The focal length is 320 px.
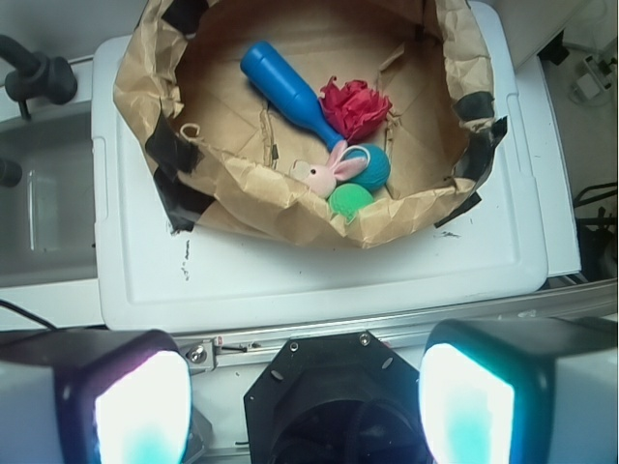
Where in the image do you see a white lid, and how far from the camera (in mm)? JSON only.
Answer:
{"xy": [291, 280], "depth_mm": 273}

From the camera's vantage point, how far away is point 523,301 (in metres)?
0.266

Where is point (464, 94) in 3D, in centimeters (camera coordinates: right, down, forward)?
(10.6, -8.9, 19.2)

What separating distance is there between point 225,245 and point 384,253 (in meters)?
0.137

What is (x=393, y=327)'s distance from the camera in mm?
265

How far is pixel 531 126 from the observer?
27.8 cm

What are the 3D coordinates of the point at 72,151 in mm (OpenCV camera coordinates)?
(-231, -89, 318)

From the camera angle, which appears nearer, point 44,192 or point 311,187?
point 311,187

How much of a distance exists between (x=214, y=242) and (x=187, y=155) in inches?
4.03

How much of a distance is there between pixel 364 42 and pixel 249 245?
21.5 centimetres

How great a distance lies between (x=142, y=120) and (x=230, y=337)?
0.588ft

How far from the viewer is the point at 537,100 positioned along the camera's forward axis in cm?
28.0

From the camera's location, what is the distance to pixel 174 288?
0.908 ft

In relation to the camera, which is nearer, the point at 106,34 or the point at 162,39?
the point at 162,39

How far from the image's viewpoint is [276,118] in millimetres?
287

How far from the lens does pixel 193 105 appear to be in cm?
29.2

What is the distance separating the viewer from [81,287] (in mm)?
297
